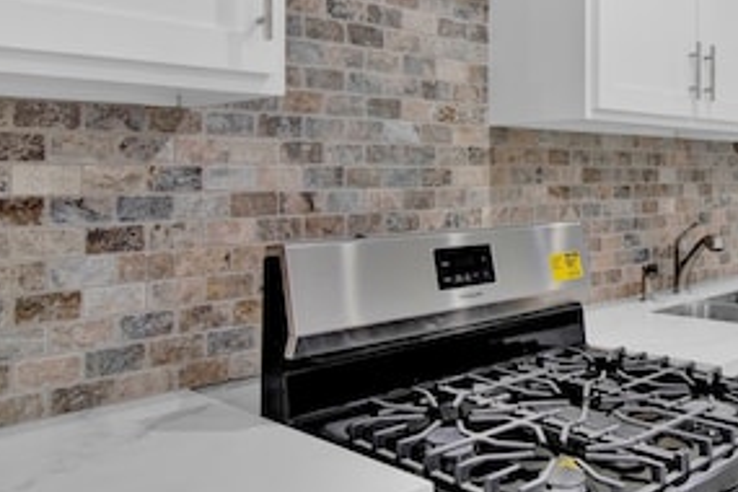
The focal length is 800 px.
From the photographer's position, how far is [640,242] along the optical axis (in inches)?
93.4

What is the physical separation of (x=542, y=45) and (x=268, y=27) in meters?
0.83

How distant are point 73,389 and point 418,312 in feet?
1.88

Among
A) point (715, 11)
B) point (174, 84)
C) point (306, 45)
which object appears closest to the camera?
point (174, 84)

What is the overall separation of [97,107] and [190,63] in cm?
35

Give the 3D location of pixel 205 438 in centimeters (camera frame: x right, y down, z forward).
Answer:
(-22, 27, 127)

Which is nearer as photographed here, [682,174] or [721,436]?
[721,436]

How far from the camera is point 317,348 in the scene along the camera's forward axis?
1.43m

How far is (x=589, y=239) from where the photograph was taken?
7.28ft

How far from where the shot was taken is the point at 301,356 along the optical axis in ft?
4.64

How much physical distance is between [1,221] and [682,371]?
120 centimetres

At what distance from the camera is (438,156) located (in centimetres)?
186

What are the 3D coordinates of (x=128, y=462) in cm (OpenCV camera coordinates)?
(-30, 28, 119)

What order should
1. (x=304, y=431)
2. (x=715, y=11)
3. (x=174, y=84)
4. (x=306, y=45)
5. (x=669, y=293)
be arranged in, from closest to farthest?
(x=174, y=84)
(x=304, y=431)
(x=306, y=45)
(x=715, y=11)
(x=669, y=293)

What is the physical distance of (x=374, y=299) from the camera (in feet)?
4.93

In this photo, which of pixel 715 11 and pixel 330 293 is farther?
pixel 715 11

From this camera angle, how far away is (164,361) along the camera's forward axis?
59.4 inches

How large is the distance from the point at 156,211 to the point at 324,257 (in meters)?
0.30

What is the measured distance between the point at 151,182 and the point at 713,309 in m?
1.73

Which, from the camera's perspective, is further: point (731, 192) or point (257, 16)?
point (731, 192)

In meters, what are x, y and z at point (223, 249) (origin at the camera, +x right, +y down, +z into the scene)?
(-0.25, 0.00, 1.55)

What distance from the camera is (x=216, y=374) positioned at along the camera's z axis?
1.56m

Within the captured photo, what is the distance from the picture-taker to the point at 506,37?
1.88 m
